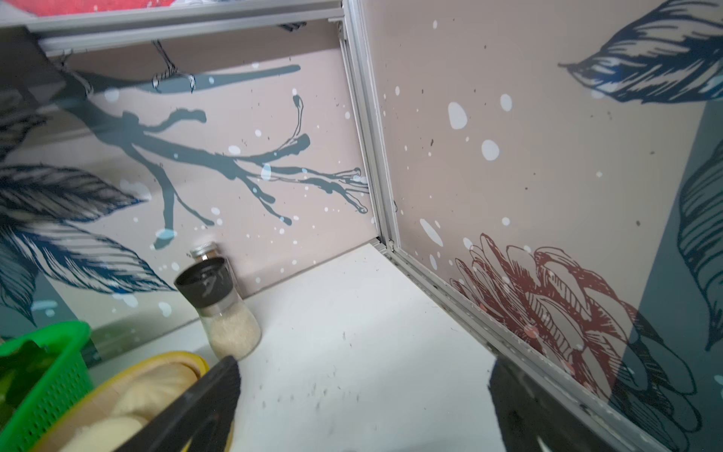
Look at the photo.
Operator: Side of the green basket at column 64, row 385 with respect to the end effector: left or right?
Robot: left
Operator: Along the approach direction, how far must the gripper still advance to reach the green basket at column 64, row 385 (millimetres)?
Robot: 110mm
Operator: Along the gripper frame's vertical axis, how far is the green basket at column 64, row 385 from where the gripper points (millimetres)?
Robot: 185mm down
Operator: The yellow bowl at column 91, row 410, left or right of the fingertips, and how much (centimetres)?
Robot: 29.3cm left
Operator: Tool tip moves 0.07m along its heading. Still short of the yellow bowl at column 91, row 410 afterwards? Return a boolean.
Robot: true
